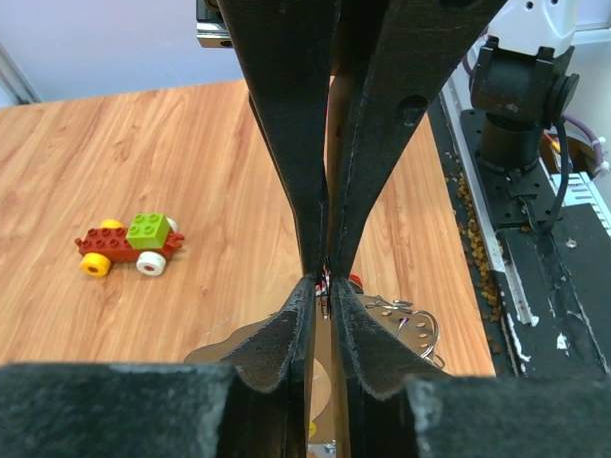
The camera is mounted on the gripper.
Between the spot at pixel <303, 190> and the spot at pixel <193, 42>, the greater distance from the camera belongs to the spot at pixel <193, 42>.
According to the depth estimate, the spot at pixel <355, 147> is 110 mm from the camera.
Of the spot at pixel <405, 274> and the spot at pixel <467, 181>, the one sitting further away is the spot at pixel <467, 181>.
